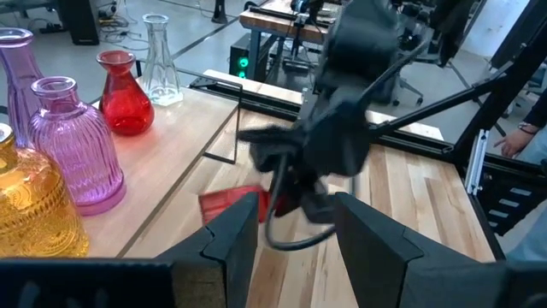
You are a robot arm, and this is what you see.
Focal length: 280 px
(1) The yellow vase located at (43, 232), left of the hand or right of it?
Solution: left
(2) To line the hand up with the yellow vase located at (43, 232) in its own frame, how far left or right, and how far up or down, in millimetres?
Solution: left: 173 millimetres; down: 60 millimetres
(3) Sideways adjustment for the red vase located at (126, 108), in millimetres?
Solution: left: 208 millimetres
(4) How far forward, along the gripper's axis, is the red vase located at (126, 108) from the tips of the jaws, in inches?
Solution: 10.5 inches
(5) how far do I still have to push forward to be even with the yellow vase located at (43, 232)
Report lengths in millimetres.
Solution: 65 millimetres
